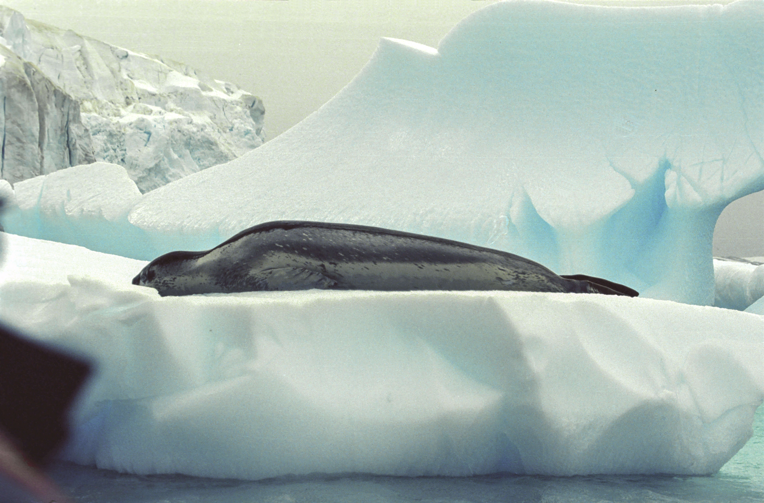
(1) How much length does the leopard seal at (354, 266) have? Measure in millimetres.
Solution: ~2850mm
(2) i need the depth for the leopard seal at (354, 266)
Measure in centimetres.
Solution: ~490.3cm
